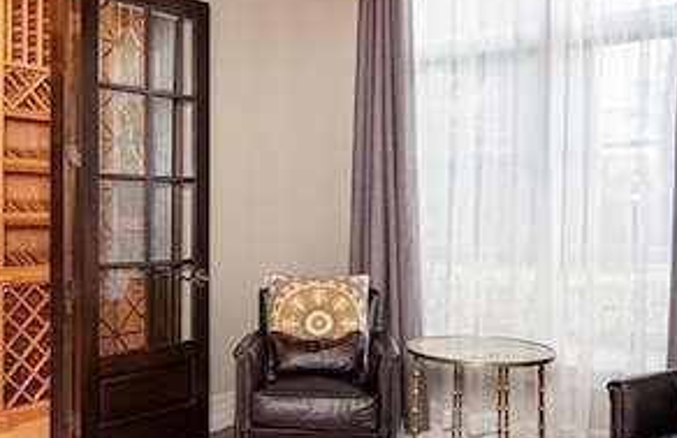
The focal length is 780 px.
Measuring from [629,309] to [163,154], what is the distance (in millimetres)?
2429

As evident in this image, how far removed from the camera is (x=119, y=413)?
3881 millimetres

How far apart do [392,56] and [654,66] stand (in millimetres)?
1287

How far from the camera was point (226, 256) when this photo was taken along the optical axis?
464 centimetres

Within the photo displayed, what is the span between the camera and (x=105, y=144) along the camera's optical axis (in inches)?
150

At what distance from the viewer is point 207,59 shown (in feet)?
14.2

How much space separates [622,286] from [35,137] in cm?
354

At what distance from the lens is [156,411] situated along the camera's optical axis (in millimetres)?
4068

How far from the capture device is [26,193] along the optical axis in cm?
484

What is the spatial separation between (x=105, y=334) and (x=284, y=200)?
142 cm

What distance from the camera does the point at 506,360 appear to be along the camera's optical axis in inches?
126

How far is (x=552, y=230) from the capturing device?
3784 mm

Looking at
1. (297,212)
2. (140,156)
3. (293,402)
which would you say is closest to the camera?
(293,402)

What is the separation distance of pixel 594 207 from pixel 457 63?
101 cm

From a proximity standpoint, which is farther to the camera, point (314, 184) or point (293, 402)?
point (314, 184)

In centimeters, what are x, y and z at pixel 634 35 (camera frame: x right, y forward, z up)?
(134, 354, 84)

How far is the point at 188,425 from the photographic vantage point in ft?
13.9

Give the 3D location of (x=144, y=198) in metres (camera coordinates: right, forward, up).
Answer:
(-1.02, 4.05, 0.11)

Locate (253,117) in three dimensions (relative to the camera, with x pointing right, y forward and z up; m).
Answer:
(-0.53, 4.77, 0.64)

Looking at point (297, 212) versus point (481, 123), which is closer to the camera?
point (481, 123)

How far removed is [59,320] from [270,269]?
4.73 feet

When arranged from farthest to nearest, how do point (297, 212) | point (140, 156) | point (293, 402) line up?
1. point (297, 212)
2. point (140, 156)
3. point (293, 402)

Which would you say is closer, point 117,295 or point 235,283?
point 117,295
